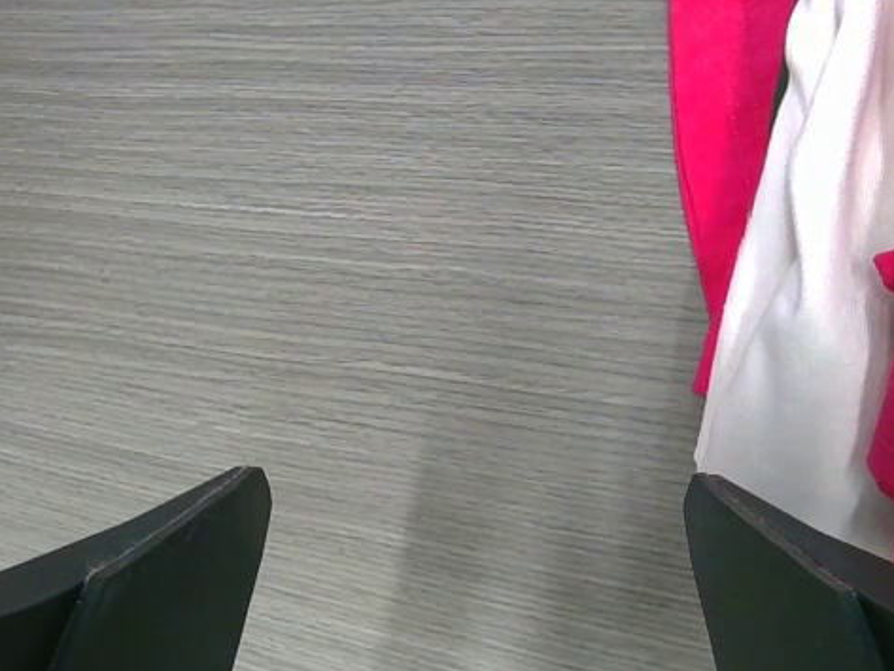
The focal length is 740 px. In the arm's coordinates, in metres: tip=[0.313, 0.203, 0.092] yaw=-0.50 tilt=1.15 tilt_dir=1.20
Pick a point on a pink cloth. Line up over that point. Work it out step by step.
Pink cloth: at (728, 19)
Going straight down, the gripper lands at: (543, 528)
Offset right in the image ≈ 0.063 m
Offset up in the image ≈ 0.158 m
Image right, in the arm's axes = (cos(yaw), sin(yaw)) = (cos(-0.50), sin(-0.50)) = (0.878, -0.479)
Image up, in the arm's axes = (-sin(yaw), cos(yaw)) = (0.479, 0.878)
Move = offset right · image right + offset up · image up = 0.063 · (0.878, -0.479) + 0.158 · (0.479, 0.878) = (0.131, 0.109) m
Target = tip + move = (0.313, 0.203) + (0.131, 0.109) = (0.444, 0.312) m
Distance to move = √(0.131² + 0.109²) = 0.170 m
Lined up before moving (within 0.02 m)? 0.170 ≥ 0.02, so no
